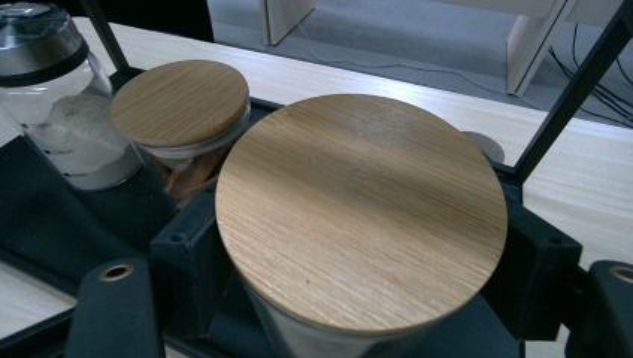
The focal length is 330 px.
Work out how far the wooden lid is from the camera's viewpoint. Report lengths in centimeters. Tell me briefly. 6.4cm or so.
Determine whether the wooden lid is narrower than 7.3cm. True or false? true
